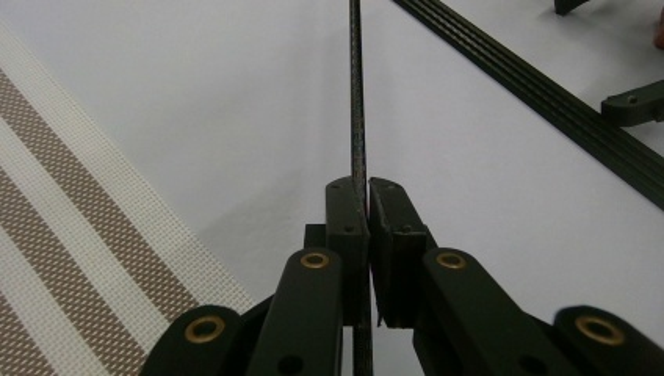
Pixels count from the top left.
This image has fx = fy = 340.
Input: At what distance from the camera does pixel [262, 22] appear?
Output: 181 millimetres
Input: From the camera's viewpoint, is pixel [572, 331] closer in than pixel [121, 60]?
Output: Yes
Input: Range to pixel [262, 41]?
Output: 175 millimetres
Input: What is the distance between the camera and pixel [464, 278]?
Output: 65 millimetres
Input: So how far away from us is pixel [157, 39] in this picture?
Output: 169 millimetres
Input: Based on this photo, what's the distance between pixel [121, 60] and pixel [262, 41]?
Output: 68 millimetres
